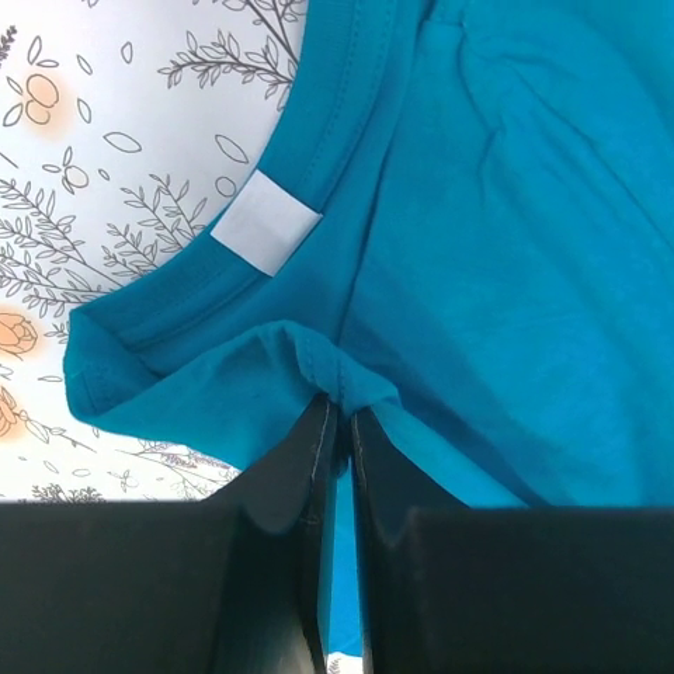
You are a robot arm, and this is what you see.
estimated width of the white label near (x=264, y=223) (inches): 0.9
